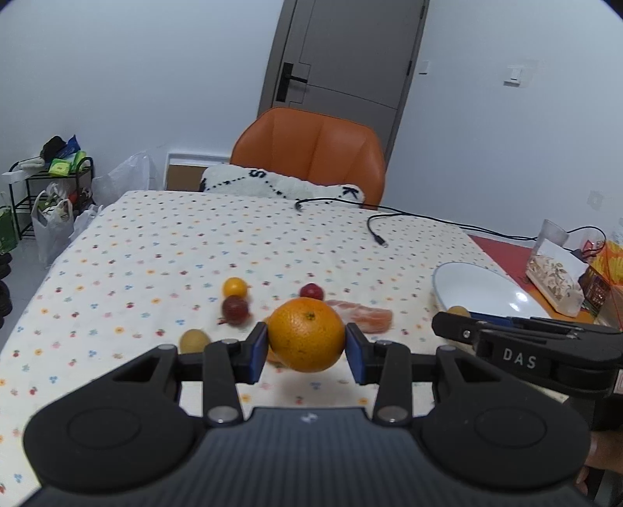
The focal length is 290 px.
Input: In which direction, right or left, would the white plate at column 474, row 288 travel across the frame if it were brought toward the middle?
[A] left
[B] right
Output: A
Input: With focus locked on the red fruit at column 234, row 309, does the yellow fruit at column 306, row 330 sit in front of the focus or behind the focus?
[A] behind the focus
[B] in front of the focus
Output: B
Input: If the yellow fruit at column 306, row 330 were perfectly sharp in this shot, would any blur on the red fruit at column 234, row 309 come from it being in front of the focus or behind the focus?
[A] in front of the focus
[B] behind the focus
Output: B
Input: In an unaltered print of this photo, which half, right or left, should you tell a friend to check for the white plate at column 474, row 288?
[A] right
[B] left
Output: A
